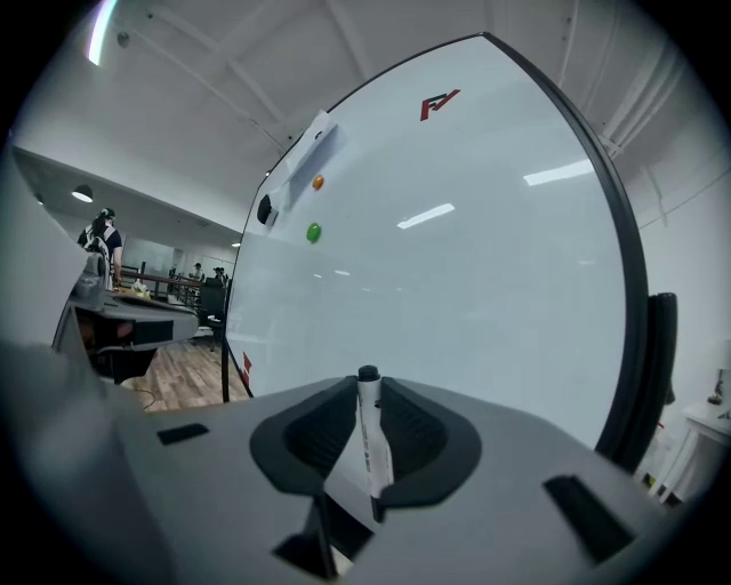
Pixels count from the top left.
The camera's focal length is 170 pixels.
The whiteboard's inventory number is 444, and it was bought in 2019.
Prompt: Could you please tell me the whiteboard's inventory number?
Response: The whiteboard's inventory number is 444.

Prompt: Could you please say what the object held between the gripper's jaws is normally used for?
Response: It is a marker, which is normally used for writing or drawing.

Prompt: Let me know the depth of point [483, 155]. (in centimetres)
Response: 11.3

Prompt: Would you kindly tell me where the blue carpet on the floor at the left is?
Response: The floor at the left isn't blue carpet; it has a brownish wood-plank look.

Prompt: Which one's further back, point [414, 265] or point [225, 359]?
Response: point [225, 359]

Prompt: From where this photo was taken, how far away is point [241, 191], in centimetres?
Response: 296.1

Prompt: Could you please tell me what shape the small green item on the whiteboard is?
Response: The small green item is round.

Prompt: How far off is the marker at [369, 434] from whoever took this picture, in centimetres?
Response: 9.9

